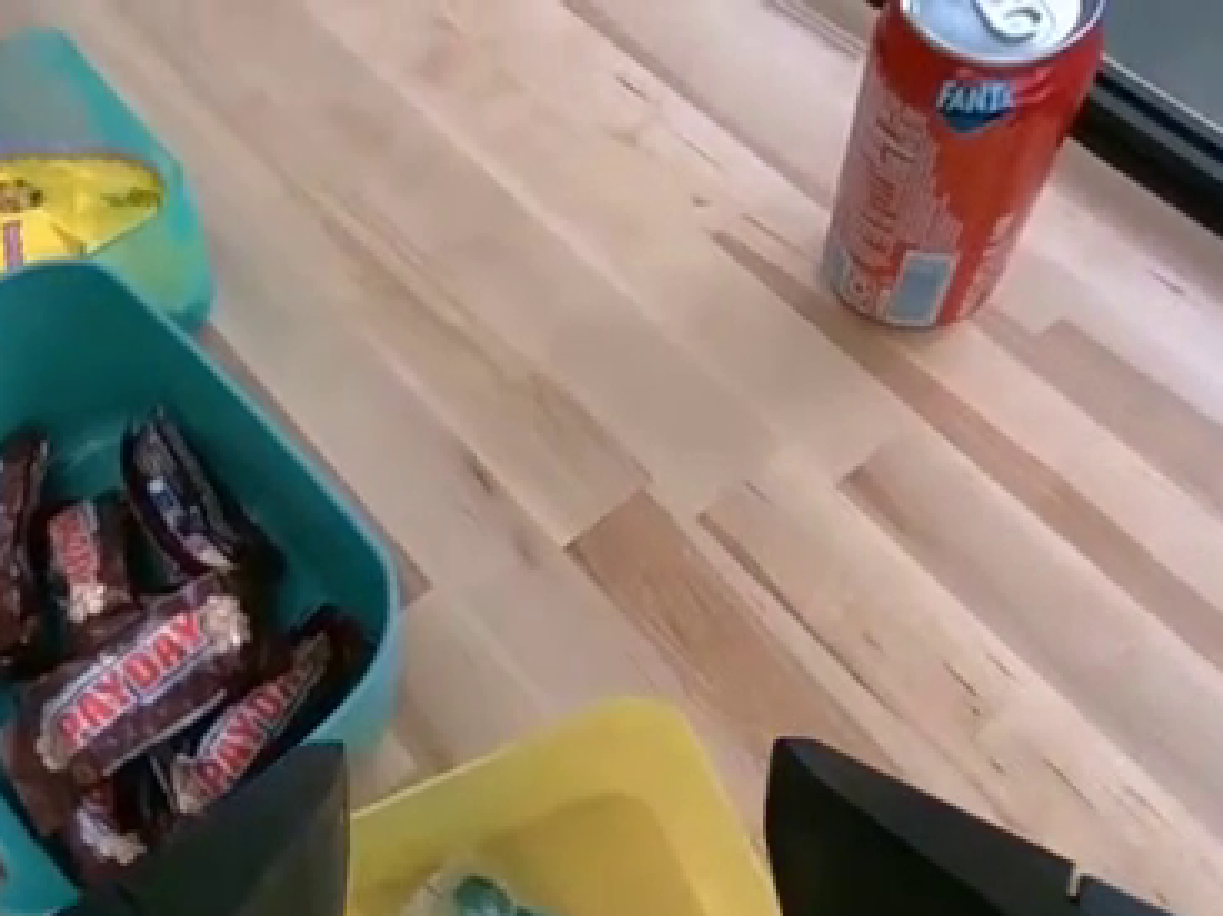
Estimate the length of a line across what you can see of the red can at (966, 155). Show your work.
Physical size ≈ 6.1 cm
Endpoints: (854, 127), (1048, 176)
Size in the image = sqrt((1048 - 854)^2 + (176 - 127)^2) = 200 px
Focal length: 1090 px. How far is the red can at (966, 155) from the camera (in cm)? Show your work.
Depth = focal length * physical size / size in the image = 1090 * 6.1 / 200 = 33.2 cm
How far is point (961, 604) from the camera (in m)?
0.369
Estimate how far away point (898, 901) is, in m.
0.079
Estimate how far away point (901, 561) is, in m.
0.377
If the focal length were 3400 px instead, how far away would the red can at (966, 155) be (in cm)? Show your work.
Depth = focal length * physical size / size in the image = 3400 * 6.1 / 200 = 103.7 cm
